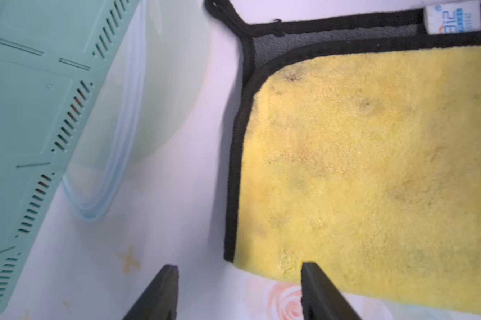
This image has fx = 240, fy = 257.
Input: In your own frame, how far and which ways do you need to move to touch the green file organizer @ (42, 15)? No need to be exact.
Output: left by 11 cm, up by 8 cm, forward by 9 cm
